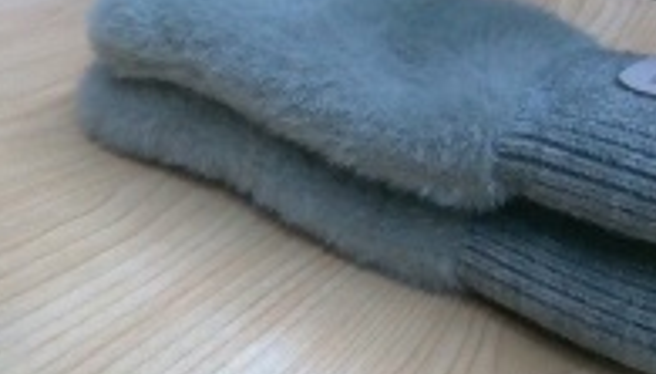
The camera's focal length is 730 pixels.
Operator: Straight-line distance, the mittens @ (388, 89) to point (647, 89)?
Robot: 6.1 cm
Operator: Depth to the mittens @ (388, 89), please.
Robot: 19.5 cm
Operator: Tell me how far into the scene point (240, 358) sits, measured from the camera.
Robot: 17.8 cm
